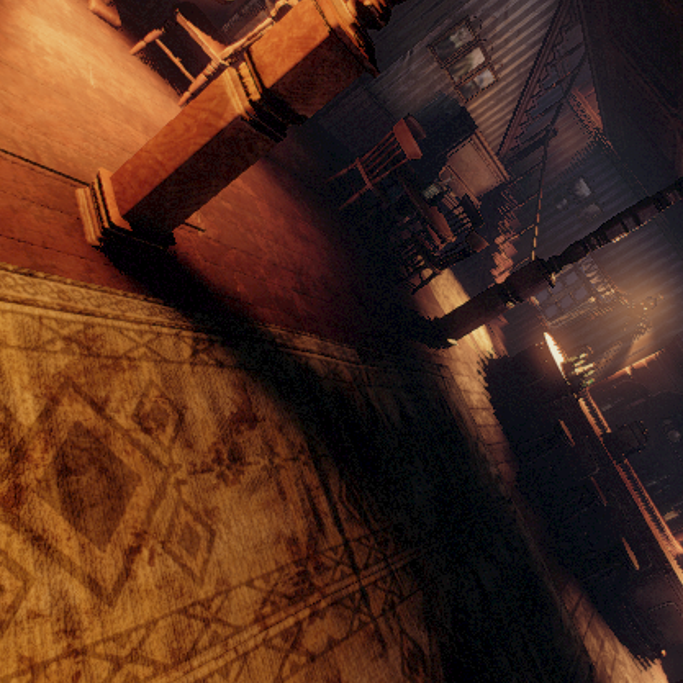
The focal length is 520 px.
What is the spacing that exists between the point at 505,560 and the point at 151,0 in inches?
235

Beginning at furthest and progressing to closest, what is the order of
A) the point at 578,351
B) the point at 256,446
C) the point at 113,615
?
1. the point at 578,351
2. the point at 256,446
3. the point at 113,615

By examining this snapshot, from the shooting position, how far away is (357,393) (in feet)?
13.7

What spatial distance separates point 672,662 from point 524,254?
7.74 m

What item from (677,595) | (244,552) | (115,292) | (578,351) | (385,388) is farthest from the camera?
(578,351)

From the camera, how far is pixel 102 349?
2506 mm

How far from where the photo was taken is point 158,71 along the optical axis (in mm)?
4420

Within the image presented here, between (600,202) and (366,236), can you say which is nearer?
(366,236)

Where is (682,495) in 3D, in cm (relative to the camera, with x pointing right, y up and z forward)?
(601, -271, 867)

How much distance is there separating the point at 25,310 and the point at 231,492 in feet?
3.91

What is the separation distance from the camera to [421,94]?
7825 millimetres

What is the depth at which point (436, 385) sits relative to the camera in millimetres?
5766

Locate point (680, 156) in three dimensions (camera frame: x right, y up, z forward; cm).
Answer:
(475, 259, 668)

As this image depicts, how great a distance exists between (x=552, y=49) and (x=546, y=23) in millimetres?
489

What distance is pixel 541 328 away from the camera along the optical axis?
10688mm

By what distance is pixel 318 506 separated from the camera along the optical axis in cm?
310

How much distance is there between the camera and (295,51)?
2.28m

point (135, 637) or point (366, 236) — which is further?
point (366, 236)

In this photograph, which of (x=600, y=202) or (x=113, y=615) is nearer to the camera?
(x=113, y=615)

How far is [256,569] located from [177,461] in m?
0.61

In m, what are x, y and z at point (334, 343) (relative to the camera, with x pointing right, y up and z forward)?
(-0.03, 0.00, 4.37)

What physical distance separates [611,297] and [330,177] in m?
6.74

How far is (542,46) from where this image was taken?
766 centimetres
